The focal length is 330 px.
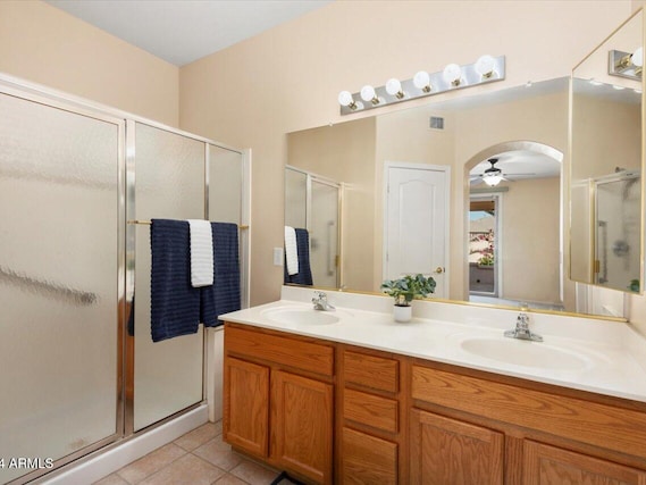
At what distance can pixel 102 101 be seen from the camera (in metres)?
2.41

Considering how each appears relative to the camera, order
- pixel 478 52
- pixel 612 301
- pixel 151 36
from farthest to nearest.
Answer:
1. pixel 151 36
2. pixel 478 52
3. pixel 612 301

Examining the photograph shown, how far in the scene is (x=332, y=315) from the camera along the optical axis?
1877 mm

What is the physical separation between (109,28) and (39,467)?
106 inches

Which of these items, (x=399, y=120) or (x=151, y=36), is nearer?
(x=399, y=120)

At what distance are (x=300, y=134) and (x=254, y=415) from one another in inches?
66.0

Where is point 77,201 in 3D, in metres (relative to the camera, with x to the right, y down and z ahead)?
(-1.25, -0.21, 1.73)

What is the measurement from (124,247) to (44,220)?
0.37 metres

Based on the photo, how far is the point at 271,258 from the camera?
233 centimetres

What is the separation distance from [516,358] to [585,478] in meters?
0.46

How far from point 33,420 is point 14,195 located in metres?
1.07

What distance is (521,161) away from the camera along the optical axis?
5.00ft

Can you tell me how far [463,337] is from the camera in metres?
1.40

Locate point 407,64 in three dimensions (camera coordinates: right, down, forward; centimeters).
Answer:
(47, -99, 179)

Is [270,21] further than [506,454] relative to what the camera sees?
Yes

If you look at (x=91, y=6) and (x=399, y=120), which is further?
(x=91, y=6)

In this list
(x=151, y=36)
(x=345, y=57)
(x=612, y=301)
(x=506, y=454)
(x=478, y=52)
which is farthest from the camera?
(x=151, y=36)

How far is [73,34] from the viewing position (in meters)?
2.26

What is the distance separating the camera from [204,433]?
2.15m

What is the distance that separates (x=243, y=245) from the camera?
2.44 meters

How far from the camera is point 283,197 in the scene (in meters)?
2.27

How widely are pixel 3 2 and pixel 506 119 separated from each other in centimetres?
287

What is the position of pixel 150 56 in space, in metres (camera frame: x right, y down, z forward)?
(-1.38, -1.49, 2.68)
